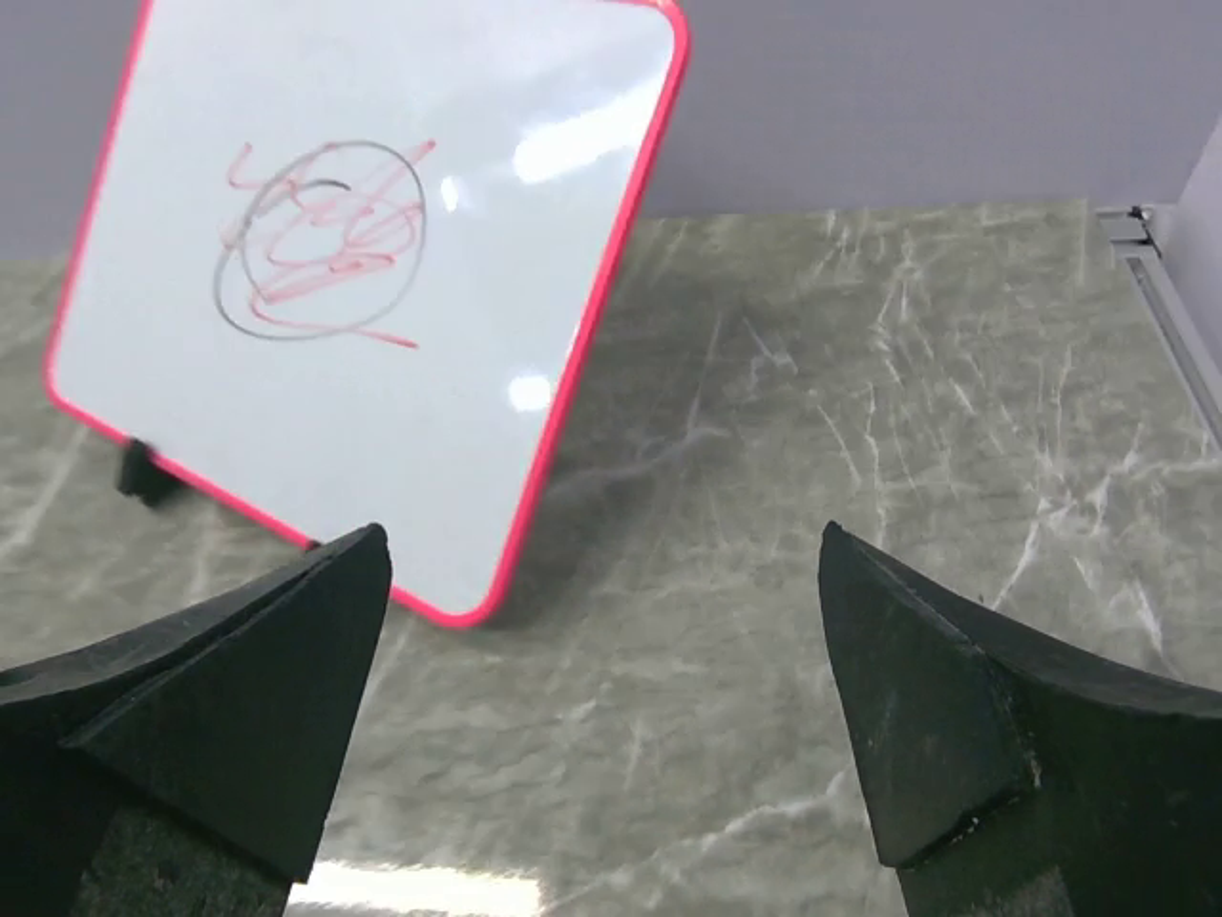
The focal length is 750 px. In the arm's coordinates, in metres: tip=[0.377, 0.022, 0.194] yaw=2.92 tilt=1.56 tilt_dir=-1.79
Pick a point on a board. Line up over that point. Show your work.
Board: pixel (363, 205)
Where the gripper would land: (679, 801)
Error right in the image ~ -0.130 m
Error up in the image ~ 0.235 m
Image right, in the arm's axes = (cos(yaw), sin(yaw)) = (cos(2.92), sin(2.92)) = (-0.976, 0.220)
Image up, in the arm's axes = (-sin(yaw), cos(yaw)) = (-0.220, -0.976)
Move = error right * image right + error up * image up = -0.130 * (-0.976, 0.220) + 0.235 * (-0.220, -0.976) = (0.075, -0.258) m
New position = tip + move = (0.377, 0.022) + (0.075, -0.258) = (0.452, -0.236) m
Length of the move = sqrt(0.075**2 + (-0.258)**2) = 0.269 m
Already lined up (within 0.02 m)? 0.269 >= 0.02, so no
